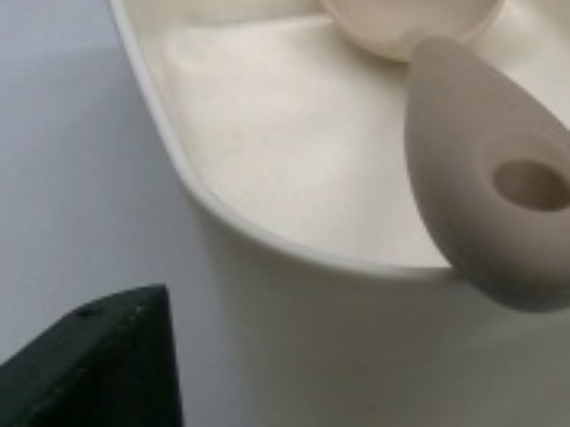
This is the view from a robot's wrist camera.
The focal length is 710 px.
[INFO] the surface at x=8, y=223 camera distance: 0.244 m
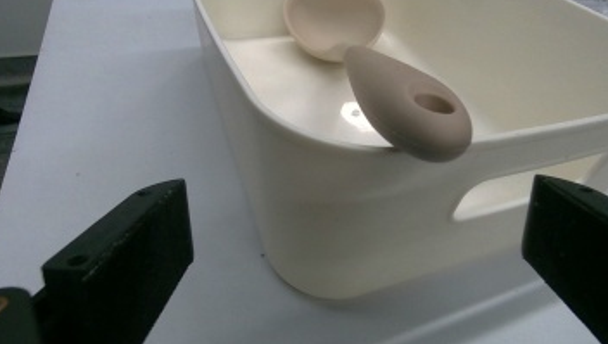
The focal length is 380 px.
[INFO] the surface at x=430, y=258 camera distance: 0.161 m
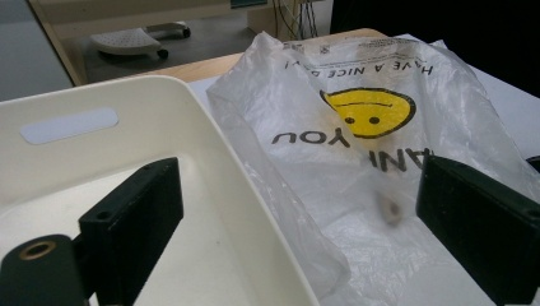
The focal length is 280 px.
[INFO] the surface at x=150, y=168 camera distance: 0.087 m
